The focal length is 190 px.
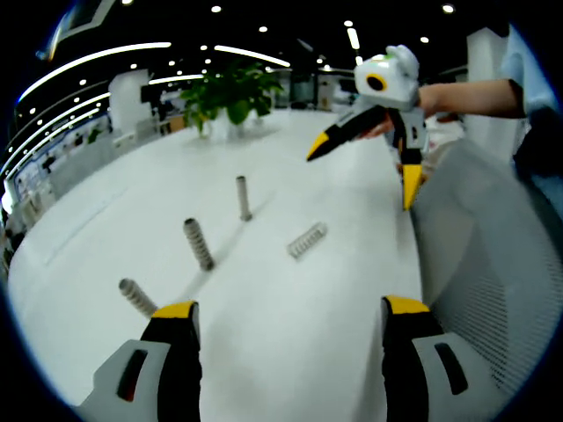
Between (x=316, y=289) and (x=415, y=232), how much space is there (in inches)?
7.26

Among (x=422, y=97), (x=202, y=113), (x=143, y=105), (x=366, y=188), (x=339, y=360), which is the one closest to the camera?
(x=339, y=360)

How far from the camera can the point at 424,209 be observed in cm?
23.4

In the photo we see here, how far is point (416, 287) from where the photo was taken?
14.8cm

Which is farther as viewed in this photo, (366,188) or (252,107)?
(252,107)

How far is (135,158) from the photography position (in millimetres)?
565

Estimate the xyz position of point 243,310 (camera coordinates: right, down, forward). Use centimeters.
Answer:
(-3.7, 8.0, 13.9)

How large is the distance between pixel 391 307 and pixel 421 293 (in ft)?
0.340

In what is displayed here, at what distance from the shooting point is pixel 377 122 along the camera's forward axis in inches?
8.69

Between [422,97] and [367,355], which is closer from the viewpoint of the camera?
[367,355]

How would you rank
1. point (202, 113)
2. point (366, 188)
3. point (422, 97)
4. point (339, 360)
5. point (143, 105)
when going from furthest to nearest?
1. point (143, 105)
2. point (202, 113)
3. point (366, 188)
4. point (422, 97)
5. point (339, 360)

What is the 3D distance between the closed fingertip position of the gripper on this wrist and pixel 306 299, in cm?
3.9

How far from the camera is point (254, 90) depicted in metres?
0.508

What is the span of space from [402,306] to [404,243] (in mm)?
148

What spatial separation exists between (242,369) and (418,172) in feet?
0.764

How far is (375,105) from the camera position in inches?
7.91

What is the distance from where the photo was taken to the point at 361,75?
0.162m

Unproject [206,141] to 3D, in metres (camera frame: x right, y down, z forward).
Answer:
(-0.302, -0.275, 0.616)

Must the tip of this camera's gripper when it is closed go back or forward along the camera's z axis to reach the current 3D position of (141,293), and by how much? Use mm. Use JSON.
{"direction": "back", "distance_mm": 18}

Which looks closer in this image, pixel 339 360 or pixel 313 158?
pixel 339 360

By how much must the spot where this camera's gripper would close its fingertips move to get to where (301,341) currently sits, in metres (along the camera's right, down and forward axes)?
(0.007, 0.037, 0.003)

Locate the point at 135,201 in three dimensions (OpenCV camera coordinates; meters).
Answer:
(-0.300, -0.027, 0.282)

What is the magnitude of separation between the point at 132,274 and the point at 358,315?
9.49 inches

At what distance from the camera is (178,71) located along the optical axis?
3419mm

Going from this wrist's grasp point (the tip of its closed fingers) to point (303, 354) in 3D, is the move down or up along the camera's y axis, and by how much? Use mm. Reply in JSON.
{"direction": "down", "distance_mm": 44}

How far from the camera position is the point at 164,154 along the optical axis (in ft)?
1.767

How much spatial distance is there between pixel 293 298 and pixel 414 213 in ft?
0.784
